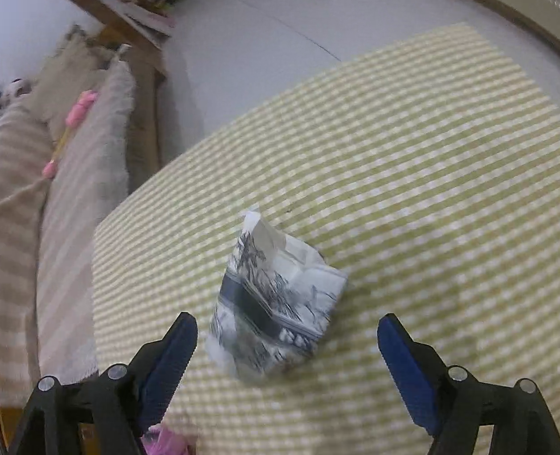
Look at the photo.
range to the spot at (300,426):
14.0 centimetres
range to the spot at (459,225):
13.7 centimetres
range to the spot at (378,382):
13.1 centimetres
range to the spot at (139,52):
117.4 centimetres
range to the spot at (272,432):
14.6 centimetres
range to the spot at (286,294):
14.5 centimetres
